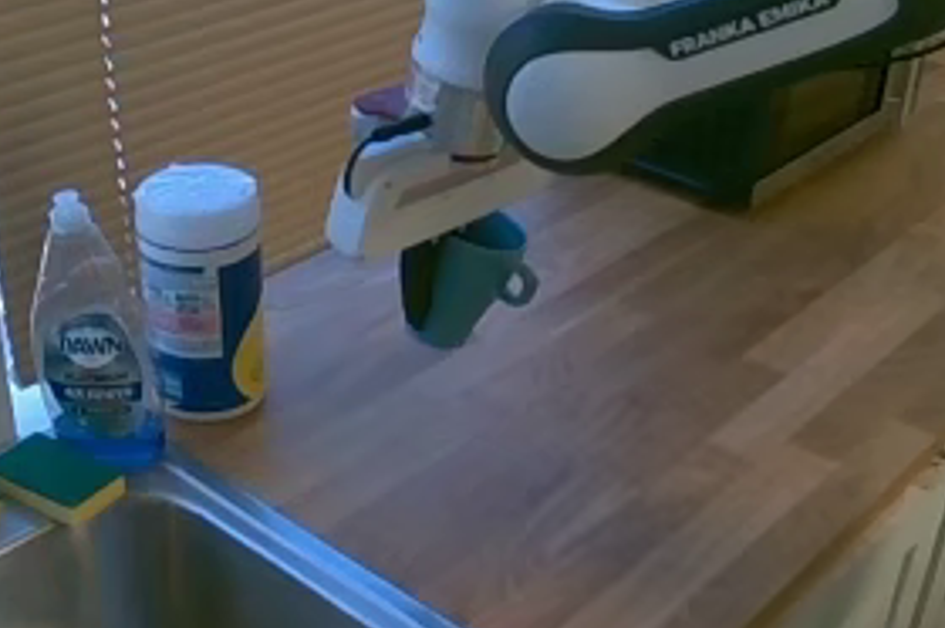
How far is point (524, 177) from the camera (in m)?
0.993
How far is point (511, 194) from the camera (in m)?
0.995
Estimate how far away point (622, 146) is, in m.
0.762
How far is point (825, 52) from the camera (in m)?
0.695
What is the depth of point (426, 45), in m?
0.888
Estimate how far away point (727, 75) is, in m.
0.719
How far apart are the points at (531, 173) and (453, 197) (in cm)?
8.0
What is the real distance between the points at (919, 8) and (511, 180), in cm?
35.4
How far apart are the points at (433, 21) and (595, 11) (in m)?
0.151
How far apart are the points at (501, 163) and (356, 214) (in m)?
0.130
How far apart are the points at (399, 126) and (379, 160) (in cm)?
2.6
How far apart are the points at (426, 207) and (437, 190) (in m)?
0.014
